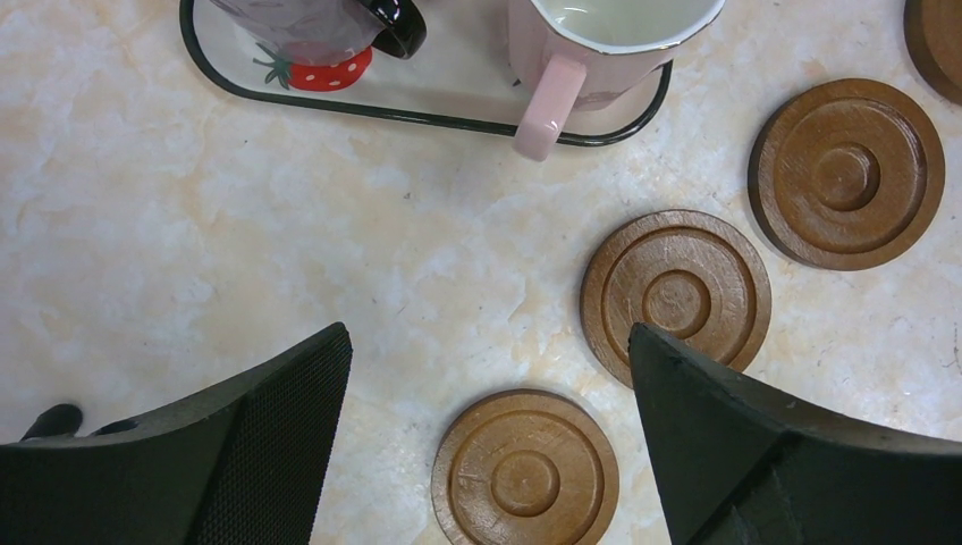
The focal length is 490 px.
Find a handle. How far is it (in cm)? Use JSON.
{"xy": [566, 73], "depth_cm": 17.9}
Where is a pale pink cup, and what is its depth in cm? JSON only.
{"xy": [589, 44], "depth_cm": 16.7}
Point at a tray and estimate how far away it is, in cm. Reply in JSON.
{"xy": [452, 87], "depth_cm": 27.9}
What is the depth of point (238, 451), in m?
0.08
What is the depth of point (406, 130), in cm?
28.1
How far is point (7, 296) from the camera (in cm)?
28.0
